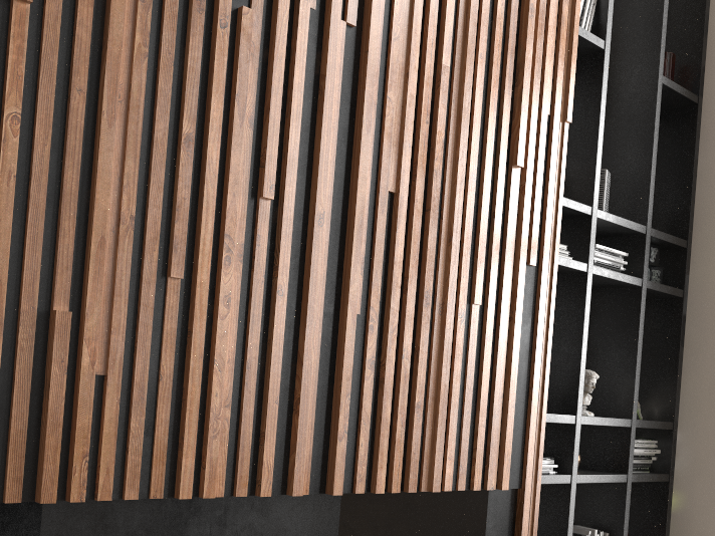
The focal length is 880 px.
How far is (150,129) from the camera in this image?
2611 mm

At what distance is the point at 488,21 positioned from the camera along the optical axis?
3.65m

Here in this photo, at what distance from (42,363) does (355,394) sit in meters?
1.13

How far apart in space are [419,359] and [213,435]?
924 mm

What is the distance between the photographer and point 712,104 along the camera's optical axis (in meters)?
5.07

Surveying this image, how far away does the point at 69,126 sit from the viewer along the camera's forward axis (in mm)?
2432

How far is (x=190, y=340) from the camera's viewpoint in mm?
2630

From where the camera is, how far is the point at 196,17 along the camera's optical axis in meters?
2.71

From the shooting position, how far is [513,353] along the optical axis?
363cm

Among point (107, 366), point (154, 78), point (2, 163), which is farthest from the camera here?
point (154, 78)

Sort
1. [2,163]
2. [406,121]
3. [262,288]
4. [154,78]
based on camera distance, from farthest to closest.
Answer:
1. [406,121]
2. [262,288]
3. [154,78]
4. [2,163]

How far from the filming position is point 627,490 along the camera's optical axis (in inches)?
177

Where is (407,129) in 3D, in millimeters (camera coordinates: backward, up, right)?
(-3272, 492, 180)

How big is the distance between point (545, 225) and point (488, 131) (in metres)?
0.51

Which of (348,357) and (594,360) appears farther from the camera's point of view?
(594,360)

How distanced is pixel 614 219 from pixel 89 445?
9.85 feet

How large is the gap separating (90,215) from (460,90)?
1628 millimetres

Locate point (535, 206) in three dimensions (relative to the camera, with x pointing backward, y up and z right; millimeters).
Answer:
(-3788, 256, 756)

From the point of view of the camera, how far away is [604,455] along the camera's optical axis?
4.64 meters

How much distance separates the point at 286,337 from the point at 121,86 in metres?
0.91

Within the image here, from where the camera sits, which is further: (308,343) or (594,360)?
(594,360)

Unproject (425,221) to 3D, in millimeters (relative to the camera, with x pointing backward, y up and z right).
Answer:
(-3353, 171, 255)

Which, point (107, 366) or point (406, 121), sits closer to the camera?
point (107, 366)
